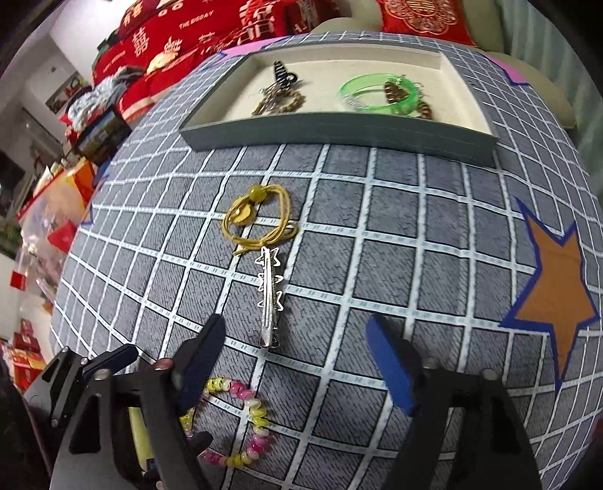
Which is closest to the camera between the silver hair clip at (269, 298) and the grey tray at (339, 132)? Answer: the silver hair clip
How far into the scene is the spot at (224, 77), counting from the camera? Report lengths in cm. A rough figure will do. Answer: 23 cm
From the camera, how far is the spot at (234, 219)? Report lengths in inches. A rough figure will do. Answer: 6 in
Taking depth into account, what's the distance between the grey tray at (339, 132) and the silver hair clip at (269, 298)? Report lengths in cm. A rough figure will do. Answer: 13 cm
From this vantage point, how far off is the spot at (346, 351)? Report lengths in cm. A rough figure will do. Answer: 12 cm
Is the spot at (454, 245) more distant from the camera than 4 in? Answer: yep
